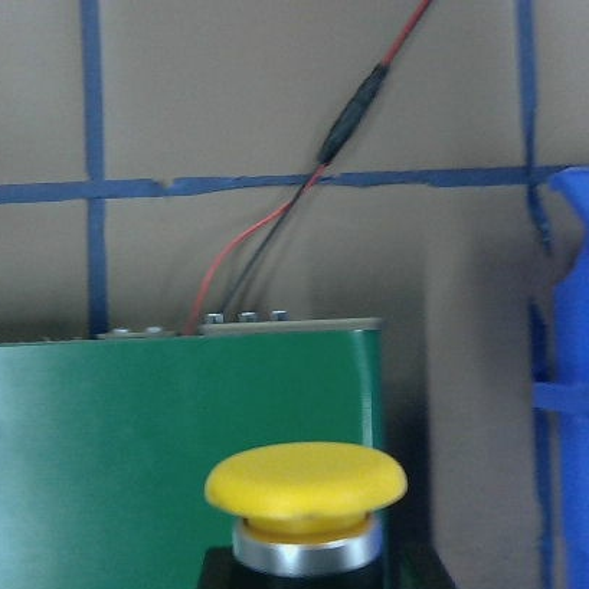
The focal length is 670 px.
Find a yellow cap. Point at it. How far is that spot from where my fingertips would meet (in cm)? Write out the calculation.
Where the fingertips would meet: pixel (318, 586), depth: about 16.0 cm
Yellow cap: pixel (300, 490), depth: about 13.9 cm
Forward = object depth - fingertip depth = 13.9 - 16.0 = -2.1 cm
Right of the fingertips: about -0.5 cm
Down from the fingertips: about -2.8 cm
Straight-line distance = sqrt(forward^2 + right^2 + down^2) = sqrt((-2.1)^2 + (-0.5)^2 + (-2.8)^2) = 3.5 cm
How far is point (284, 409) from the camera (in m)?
0.290
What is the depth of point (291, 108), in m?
0.362
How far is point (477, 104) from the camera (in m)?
0.365
